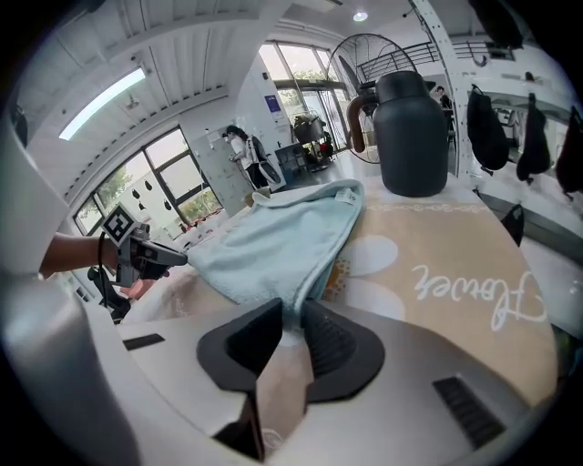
sensor-to-point (286, 161) distance (feet):
10.6
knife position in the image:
not in the image
lens-to-point (328, 142) distance (feet):
12.0
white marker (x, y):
no white marker in this image
towel in frame:
yes
